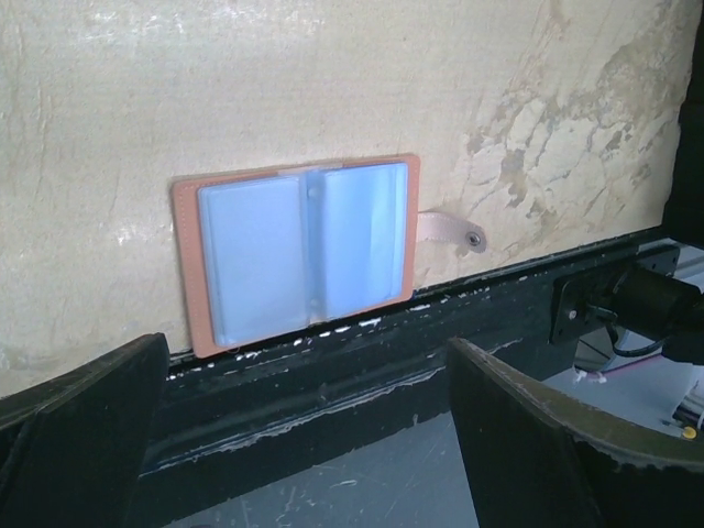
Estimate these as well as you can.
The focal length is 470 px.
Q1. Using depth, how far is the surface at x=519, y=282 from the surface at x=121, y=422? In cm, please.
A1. About 36.6 centimetres.

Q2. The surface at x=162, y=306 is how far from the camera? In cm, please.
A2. Depth: 25.8 centimetres.

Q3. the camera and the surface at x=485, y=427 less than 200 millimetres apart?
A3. Yes.

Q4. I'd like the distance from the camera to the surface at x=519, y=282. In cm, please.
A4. About 41.6 centimetres from the camera.

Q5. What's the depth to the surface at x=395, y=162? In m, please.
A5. 0.303 metres or so.

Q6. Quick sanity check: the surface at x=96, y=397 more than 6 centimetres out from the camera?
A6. Yes.

